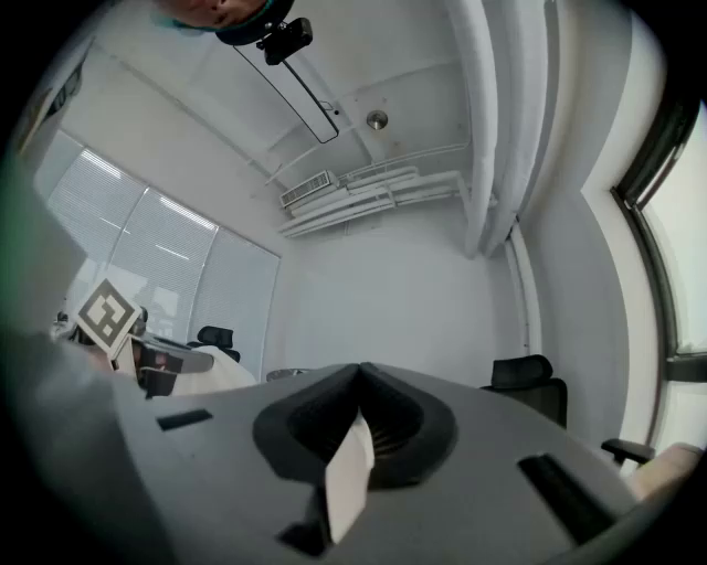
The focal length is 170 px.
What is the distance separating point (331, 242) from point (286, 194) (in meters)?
1.013

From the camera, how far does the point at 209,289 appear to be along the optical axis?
1.704 meters

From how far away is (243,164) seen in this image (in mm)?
2125

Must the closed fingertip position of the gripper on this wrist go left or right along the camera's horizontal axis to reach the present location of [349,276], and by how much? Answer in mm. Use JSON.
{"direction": "left", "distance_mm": 117}

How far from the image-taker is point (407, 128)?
5.113 ft

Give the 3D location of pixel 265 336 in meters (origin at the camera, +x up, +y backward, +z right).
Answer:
(-0.860, -2.306, -1.435)

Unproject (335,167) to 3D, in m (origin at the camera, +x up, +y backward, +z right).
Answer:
(1.756, -2.275, -0.363)

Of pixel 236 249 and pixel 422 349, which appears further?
pixel 236 249

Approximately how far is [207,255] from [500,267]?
345.9 cm

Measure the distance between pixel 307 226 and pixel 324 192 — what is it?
2.192 ft

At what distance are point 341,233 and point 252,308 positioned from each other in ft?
5.942

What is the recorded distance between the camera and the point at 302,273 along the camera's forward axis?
9.123ft

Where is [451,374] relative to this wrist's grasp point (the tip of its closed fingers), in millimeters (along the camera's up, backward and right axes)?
(-844, -1234, 885)

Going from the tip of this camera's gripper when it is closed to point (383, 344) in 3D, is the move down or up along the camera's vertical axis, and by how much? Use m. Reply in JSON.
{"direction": "down", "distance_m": 0.657}

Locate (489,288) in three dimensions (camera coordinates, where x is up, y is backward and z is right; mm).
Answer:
(-82, -1422, 1318)

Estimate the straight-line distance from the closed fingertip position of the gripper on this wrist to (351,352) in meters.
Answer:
1.965

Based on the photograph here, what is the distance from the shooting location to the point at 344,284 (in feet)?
7.469

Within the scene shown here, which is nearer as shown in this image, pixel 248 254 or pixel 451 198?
pixel 451 198

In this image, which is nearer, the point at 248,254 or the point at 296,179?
the point at 248,254

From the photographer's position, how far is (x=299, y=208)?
2294 mm

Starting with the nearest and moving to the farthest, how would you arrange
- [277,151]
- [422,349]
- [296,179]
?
[422,349], [277,151], [296,179]

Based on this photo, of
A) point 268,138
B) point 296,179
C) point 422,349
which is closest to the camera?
point 422,349

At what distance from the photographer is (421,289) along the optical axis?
5.783 feet

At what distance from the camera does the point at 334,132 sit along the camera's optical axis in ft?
3.978

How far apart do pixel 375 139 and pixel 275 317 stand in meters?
2.864

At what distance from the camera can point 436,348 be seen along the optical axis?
1.491 metres

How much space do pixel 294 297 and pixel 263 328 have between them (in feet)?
2.297
